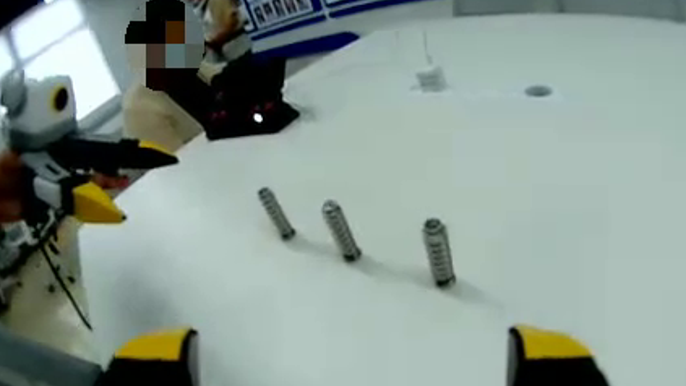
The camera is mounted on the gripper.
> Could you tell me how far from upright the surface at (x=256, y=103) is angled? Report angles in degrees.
38
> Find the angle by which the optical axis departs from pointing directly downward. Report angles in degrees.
57
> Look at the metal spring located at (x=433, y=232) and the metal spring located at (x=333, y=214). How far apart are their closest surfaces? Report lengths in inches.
2.8
